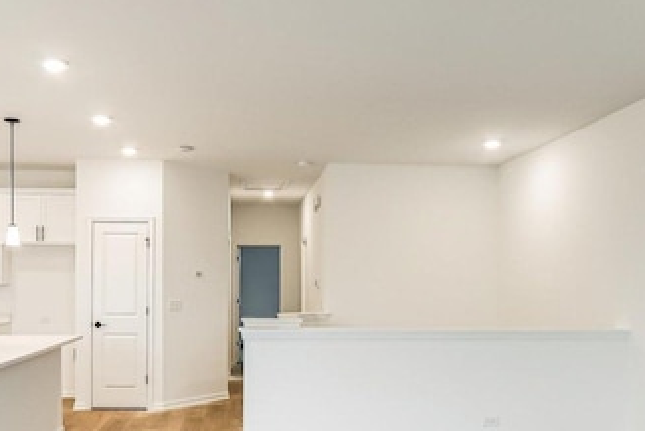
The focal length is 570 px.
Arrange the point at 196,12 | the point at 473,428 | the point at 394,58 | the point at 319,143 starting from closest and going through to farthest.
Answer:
1. the point at 196,12
2. the point at 394,58
3. the point at 473,428
4. the point at 319,143

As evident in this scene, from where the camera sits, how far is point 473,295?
6373mm

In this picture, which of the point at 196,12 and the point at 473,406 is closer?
the point at 196,12

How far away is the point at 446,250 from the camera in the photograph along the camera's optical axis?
639cm

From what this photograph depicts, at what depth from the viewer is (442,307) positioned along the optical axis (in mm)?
6320

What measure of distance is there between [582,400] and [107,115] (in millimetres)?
4203

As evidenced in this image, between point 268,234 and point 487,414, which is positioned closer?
point 487,414

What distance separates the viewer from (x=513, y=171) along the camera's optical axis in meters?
6.20

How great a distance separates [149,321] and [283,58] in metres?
3.63

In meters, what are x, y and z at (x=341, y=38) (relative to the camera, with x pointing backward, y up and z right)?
(-3.19, 0.92, 0.08)

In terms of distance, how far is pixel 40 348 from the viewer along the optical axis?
3.91m

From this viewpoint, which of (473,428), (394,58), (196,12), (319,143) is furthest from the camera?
(319,143)

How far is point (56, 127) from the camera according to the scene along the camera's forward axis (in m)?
4.80

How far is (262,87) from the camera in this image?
392cm

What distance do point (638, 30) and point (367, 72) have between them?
1419 millimetres

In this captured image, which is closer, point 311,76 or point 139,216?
point 311,76

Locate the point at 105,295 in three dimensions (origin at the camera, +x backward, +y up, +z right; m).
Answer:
(-5.94, -0.87, -2.34)

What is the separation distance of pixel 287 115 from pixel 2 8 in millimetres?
2215

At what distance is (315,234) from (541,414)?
363 centimetres

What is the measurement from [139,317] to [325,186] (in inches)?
97.5

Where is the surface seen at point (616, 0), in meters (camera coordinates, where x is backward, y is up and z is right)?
(-2.89, 0.96, 1.33)

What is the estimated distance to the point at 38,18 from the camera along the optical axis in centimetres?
286

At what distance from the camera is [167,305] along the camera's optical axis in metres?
6.03
